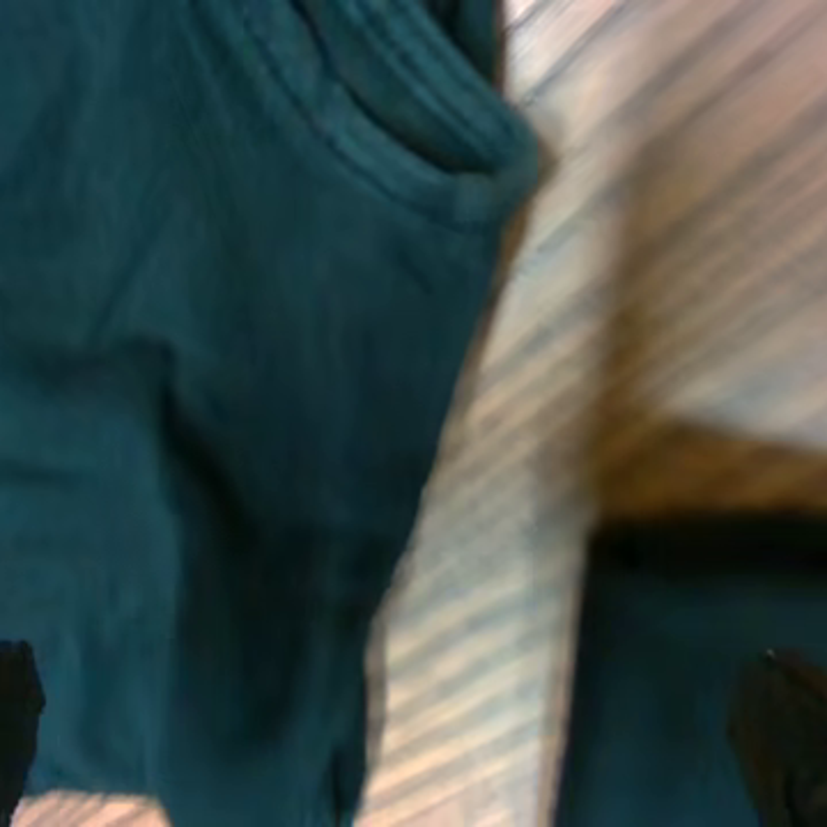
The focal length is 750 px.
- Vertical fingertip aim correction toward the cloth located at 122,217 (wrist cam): up
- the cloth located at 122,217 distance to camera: 14.0 centimetres
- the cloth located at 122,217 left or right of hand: left
